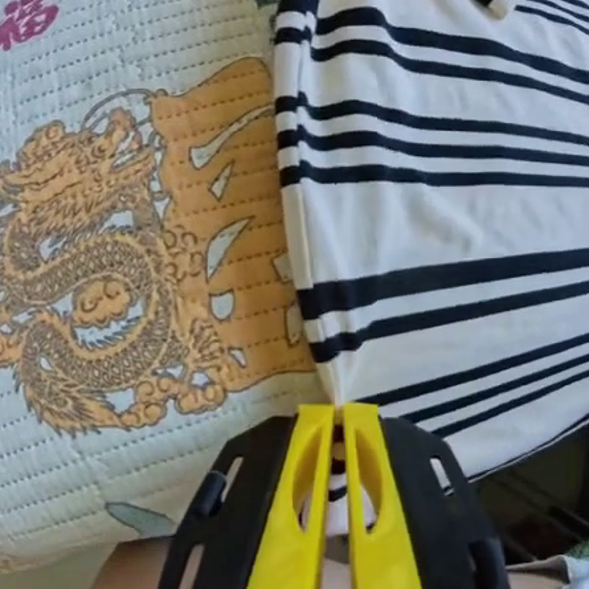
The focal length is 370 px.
> Pixel 133,274 is how far from the camera? Use m. Reply in plain English.
From where the picture was taken, pixel 133,274 is about 0.184 meters away.
> I'd like the distance from the camera to pixel 354,192. Use m. Reply in plain English.
Seen from the camera, pixel 354,192 lies at a depth of 0.197 meters.
> How far is pixel 158,178 from where the picture was taken? Use m. Reply in plain English.
The scene depth at pixel 158,178 is 0.191 meters.
> What is the distance between the camera and pixel 44,275? Use m. Reply in plain English.
Measured from the camera, pixel 44,275 is 0.177 meters away.
> Estimate the real-world distance between pixel 354,192 and pixel 35,213. Use m. Reply in plain English.
Going straight from pixel 354,192 to pixel 35,213 covers 0.172 meters.
